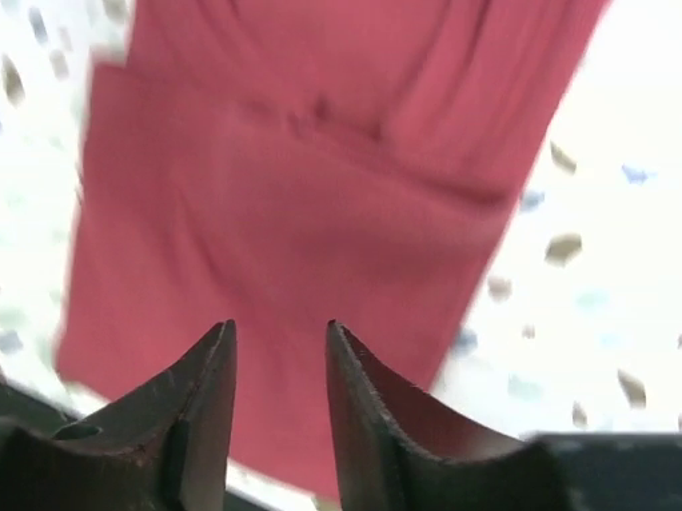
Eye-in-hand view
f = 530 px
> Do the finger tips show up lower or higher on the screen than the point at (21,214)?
The finger tips are lower in the frame.
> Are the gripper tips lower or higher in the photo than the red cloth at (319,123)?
The gripper tips are lower in the photo.
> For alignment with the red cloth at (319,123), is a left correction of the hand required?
No.
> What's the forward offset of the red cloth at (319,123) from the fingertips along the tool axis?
Around 0.12 metres forward.
